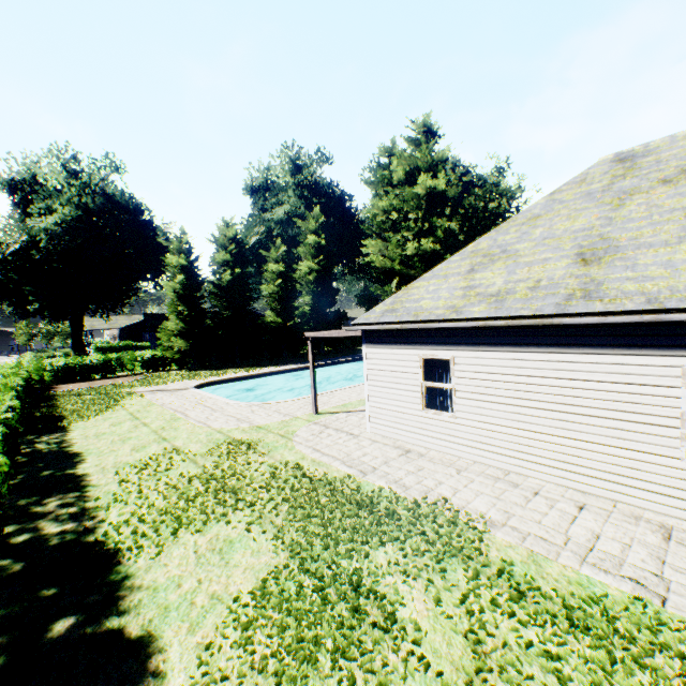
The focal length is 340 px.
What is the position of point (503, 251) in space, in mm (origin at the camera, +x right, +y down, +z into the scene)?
(4241, -2426, 9078)

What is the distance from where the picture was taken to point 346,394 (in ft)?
54.1

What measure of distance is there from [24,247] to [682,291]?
45.9 m

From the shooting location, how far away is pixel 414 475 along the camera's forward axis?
304 inches

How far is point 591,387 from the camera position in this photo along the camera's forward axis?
6367mm

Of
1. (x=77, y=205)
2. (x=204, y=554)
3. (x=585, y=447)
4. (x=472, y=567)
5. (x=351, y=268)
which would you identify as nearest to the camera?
(x=472, y=567)

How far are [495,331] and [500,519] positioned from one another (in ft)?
12.3

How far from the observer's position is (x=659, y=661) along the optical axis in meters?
3.41

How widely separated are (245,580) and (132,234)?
4717 cm

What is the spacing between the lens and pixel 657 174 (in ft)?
26.3

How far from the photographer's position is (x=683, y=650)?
3510 mm

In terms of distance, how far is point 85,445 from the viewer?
438 inches

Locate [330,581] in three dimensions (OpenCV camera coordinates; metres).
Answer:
(-0.17, 3.24, 4.66)

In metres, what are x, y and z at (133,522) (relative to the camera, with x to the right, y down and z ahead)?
(-3.87, 3.31, 6.33)

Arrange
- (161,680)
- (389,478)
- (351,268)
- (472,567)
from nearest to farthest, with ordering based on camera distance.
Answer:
(161,680) → (472,567) → (389,478) → (351,268)

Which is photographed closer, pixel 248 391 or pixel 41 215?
pixel 248 391

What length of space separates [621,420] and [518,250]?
461 cm

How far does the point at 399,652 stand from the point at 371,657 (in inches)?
12.3

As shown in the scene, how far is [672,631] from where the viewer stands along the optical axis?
12.2 ft

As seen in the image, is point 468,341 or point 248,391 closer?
point 468,341

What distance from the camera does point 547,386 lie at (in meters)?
6.92

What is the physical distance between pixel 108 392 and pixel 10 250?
24342mm

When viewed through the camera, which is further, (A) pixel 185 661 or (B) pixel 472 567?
(B) pixel 472 567
